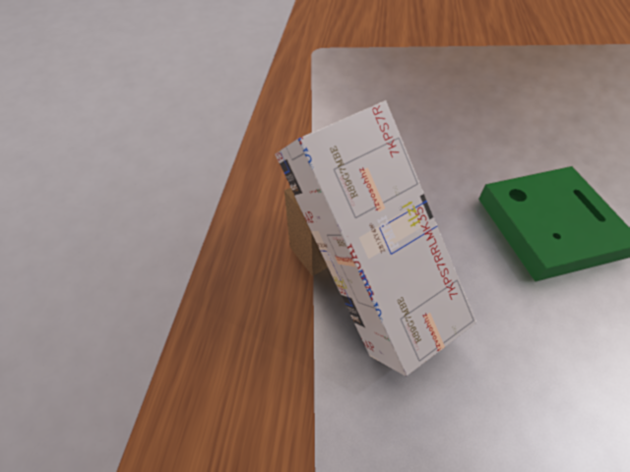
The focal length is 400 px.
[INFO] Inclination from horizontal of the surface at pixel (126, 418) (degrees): 0 degrees
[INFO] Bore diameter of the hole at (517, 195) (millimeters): 14 millimetres
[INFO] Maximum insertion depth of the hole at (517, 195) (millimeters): 7 millimetres
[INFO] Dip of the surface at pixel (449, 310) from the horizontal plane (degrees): 42 degrees
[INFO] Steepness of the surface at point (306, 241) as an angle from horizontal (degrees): 90 degrees
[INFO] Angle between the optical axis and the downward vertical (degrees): 37 degrees
